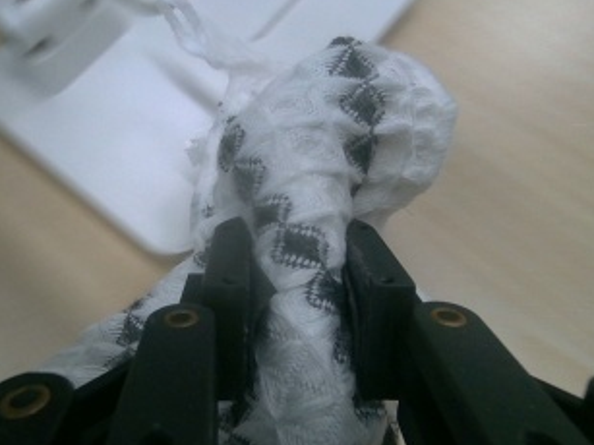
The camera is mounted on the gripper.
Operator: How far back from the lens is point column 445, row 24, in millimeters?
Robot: about 195 mm
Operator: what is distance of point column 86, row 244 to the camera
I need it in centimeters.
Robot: about 15.4 cm
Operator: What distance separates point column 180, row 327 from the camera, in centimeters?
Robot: about 6.3 cm
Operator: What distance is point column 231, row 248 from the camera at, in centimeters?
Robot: about 8.3 cm
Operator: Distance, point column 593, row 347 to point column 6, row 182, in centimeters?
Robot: about 22.5 cm
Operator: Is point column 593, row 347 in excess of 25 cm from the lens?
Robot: nope
